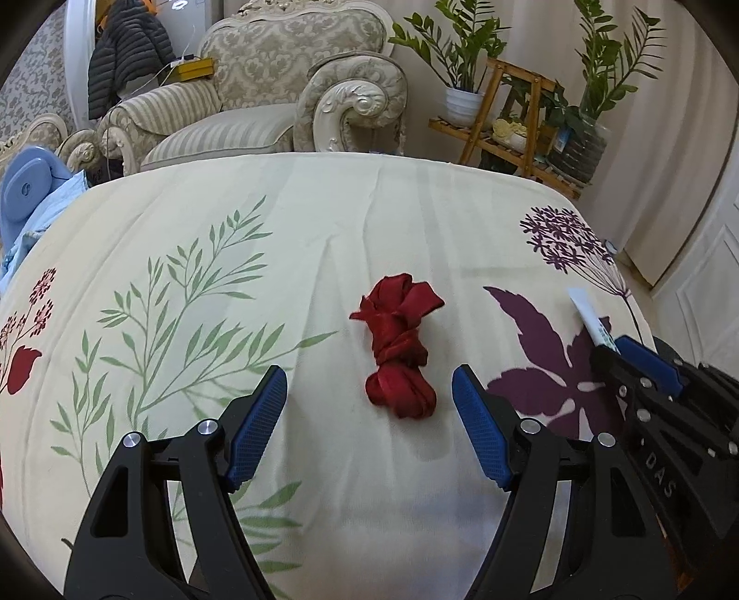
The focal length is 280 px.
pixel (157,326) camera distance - 0.139m
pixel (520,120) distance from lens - 0.675m
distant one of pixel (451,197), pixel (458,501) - pixel (451,197)
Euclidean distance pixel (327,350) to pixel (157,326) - 0.110m
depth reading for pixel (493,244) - 0.200m
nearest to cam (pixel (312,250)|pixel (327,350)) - pixel (327,350)
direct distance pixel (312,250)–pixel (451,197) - 0.138m
